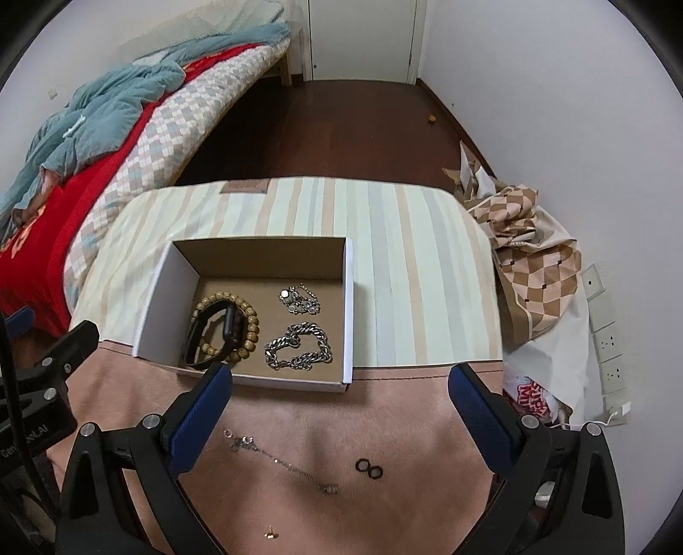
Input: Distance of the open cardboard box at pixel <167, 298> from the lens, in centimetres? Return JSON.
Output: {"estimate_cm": 21.6}
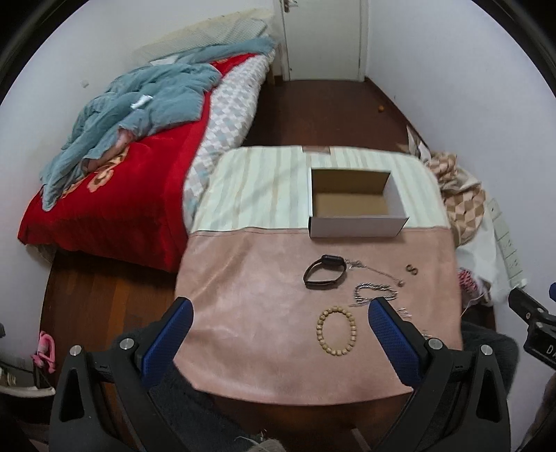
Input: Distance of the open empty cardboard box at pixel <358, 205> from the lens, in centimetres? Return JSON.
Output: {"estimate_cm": 43.7}
